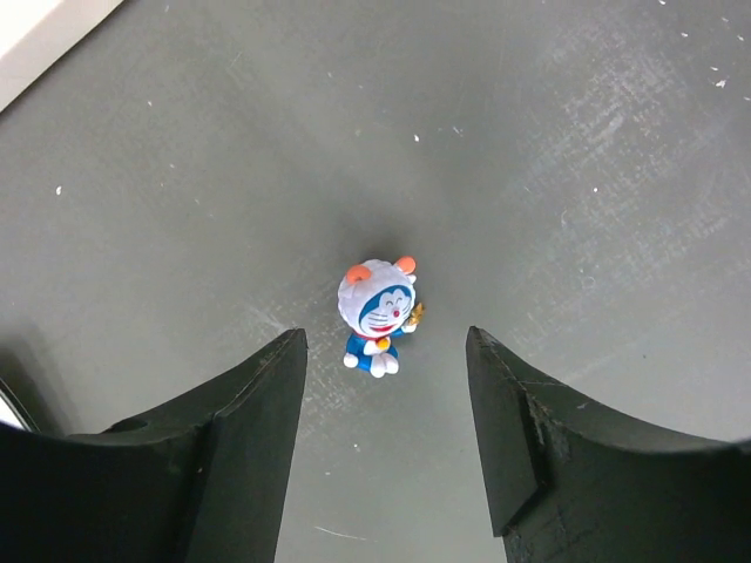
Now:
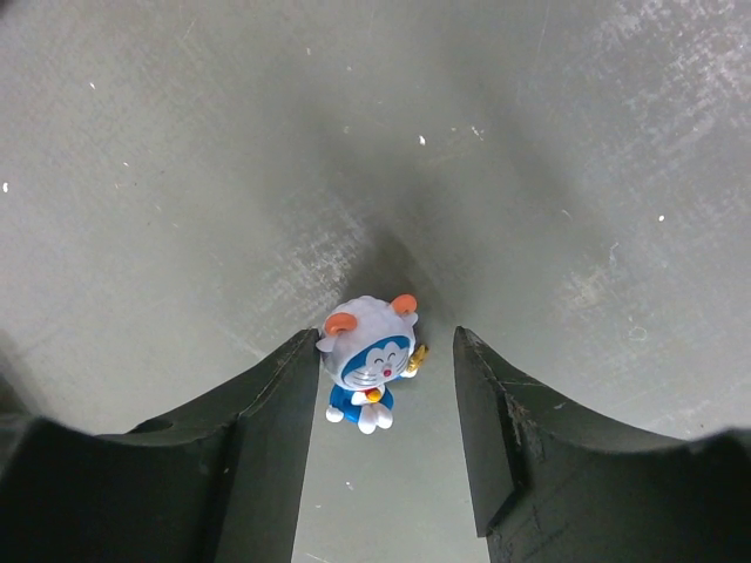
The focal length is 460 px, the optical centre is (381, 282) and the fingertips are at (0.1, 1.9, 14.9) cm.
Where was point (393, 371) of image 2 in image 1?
[401, 313]
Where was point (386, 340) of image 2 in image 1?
[394, 286]
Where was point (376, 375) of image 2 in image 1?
[387, 316]
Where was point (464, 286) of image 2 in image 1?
[452, 251]
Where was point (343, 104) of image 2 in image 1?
[355, 114]
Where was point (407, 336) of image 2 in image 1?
[410, 288]
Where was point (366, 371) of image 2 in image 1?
[380, 312]
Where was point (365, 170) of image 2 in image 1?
[373, 163]
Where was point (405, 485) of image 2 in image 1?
[410, 434]
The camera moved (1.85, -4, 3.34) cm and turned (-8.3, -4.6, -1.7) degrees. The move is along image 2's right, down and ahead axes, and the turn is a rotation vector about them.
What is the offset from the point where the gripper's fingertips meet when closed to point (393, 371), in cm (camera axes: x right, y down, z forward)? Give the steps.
Same point in image 1: (401, 313)
Lens distortion: small
Corrected for the turn = (401, 313) rotated by (8.3, 4.6, 1.7) degrees = (438, 247)
Disparity in y = 247 - 371 = -124 px
Pixels from centre = 247 - 282 = -35 px
Depth = (focal length * move down - pixels from centre * move ahead) / disparity = (460 * (-4) - (-35) * 3.34) / (-124) = (-1840 - (-116.9)) / (-124) = -1723.1 / (-124) = 13.9 cm
Right of the camera = (x - centre x) * depth / focal length = (393 - 381) * 13.9 / 460 = 0.4 cm
Down from the camera = (y - centre y) * depth / focal length = (371 - 282) * 13.9 / 460 = 2.7 cm
Offset = (right, down, depth) - fingertips = (0.4, 2.7, 13.9) - (0.1, 1.9, 14.9) = (0.3, 0.8, -1.0) cm
Between the fingers? yes
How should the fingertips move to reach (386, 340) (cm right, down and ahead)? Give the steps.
Same point in image 1: (394, 286)
Lens distortion: small
Corrected for the turn = (394, 286) rotated by (8.3, 4.6, 1.7) degrees = (432, 220)
Disparity in y = 220 - 340 = -120 px
Pixels from centre = 220 - 282 = -62 px
Depth = (focal length * move down - pixels from centre * move ahead) / disparity = (460 * (-4) - (-62) * 3.34) / (-120) = (-1840 - (-207.08)) / (-120) = -1632.92 / (-120) = 13.6 cm
Right of the camera = (x - centre x) * depth / focal length = (386 - 381) * 13.6 / 460 = 0.1 cm
Down from the camera = (y - centre y) * depth / focal length = (340 - 282) * 13.6 / 460 = 1.7 cm
Offset = (right, down, depth) - fingertips = (0.1, 1.7, 13.6) - (0.1, 1.9, 14.9) = (0.0, -0.2, -1.3) cm
Between the fingers? maybe
